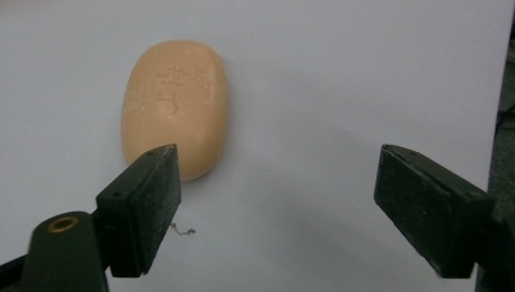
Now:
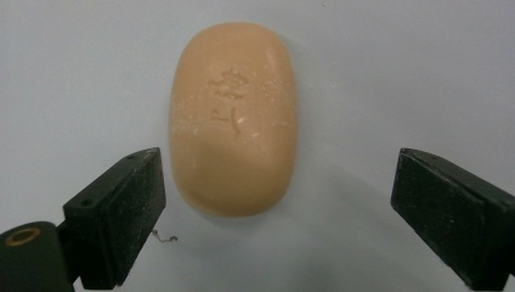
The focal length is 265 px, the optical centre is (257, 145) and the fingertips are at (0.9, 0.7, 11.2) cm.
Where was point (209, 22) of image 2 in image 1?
[161, 39]
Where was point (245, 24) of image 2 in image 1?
[189, 40]
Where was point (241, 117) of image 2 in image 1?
[180, 97]
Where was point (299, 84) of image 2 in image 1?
[233, 87]
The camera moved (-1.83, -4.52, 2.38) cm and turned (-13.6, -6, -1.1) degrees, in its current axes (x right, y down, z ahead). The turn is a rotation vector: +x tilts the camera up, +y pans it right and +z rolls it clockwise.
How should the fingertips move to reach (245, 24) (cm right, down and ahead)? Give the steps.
Match in image 1: (189, 40)
Lens distortion: small
Without the rotation = (189, 40) rotated by (13.6, 6, 1.1) degrees = (214, -40)
Disparity in y = -40 - 24 = -64 px
Pixels from centre = -40 - 145 = -185 px
Depth = (focal length * move down - pixels from centre * move ahead) / disparity = (265 * (-4.52) - (-185) * 2.38) / (-64) = (-1197.8 - (-440.3)) / (-64) = -757.5 / (-64) = 11.8 cm
Right of the camera = (x - centre x) * depth / focal length = (245 - 257) * 11.8 / 265 = -0.5 cm
Down from the camera = (y - centre y) * depth / focal length = (24 - 145) * 11.8 / 265 = -5.4 cm
From the fingertips = (right, down, depth) - fingertips = (-0.5, -5.4, 11.8) - (0.9, 0.7, 11.2) = (-1.4, -6.1, 0.6) cm
Between the fingers? no
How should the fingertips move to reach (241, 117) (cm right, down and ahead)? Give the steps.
Match in image 1: (180, 97)
Lens distortion: small
Without the rotation = (180, 97) rotated by (13.6, 6, 1.1) degrees = (206, 29)
Disparity in y = 29 - 117 = -88 px
Pixels from centre = 29 - 145 = -116 px
Depth = (focal length * move down - pixels from centre * move ahead) / disparity = (265 * (-4.52) - (-116) * 2.38) / (-88) = (-1197.8 - (-276.08)) / (-88) = -921.72 / (-88) = 10.5 cm
Right of the camera = (x - centre x) * depth / focal length = (241 - 257) * 10.5 / 265 = -0.6 cm
Down from the camera = (y - centre y) * depth / focal length = (117 - 145) * 10.5 / 265 = -1.1 cm
From the fingertips = (right, down, depth) - fingertips = (-0.6, -1.1, 10.5) - (0.9, 0.7, 11.2) = (-1.5, -1.8, -0.7) cm
Between the fingers? no
